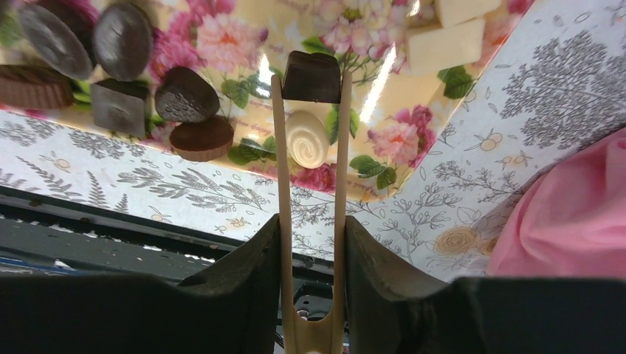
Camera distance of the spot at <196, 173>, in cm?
22.8 cm.
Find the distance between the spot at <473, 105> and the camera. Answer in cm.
20.0 cm.
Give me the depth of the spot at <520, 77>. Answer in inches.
7.4 in.
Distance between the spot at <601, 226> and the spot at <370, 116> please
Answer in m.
0.159 m.
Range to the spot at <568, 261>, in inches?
8.6 in.
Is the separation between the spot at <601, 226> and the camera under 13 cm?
No.
